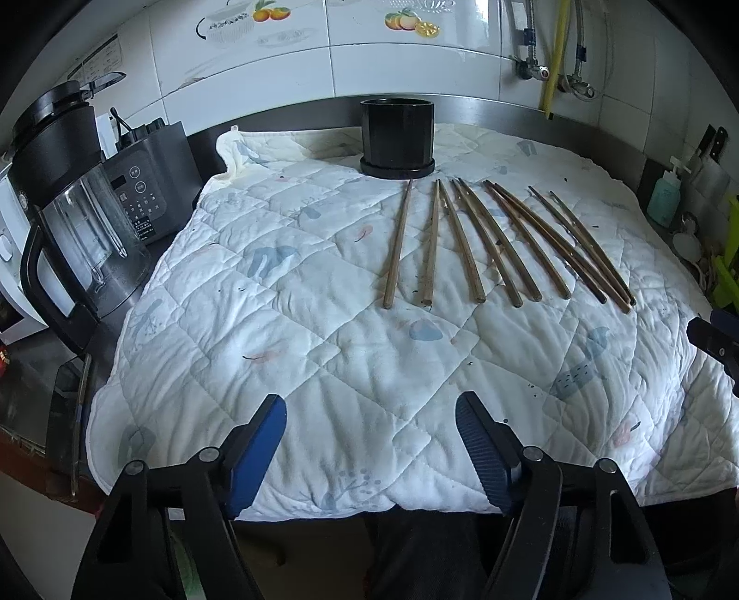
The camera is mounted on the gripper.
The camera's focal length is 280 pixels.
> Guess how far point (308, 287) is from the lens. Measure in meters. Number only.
0.218
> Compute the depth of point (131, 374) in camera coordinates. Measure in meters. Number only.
0.170
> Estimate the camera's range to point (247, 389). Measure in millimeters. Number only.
163
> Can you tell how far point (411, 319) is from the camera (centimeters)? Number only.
19.2
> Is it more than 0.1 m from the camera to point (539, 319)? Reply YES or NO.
YES
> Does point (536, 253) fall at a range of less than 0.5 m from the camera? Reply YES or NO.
YES
